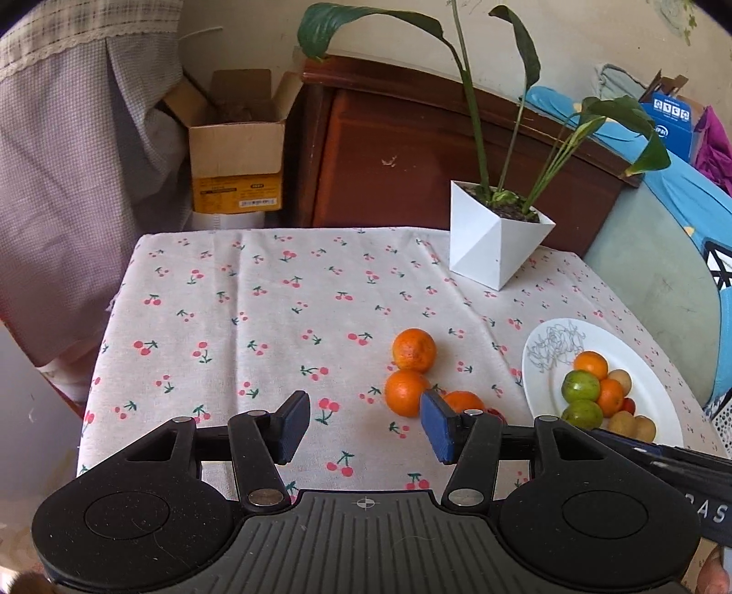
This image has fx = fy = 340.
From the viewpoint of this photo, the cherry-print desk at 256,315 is 234 millimeters away.
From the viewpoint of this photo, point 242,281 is 256 millimeters away.
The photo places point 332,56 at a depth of 212 millimeters.
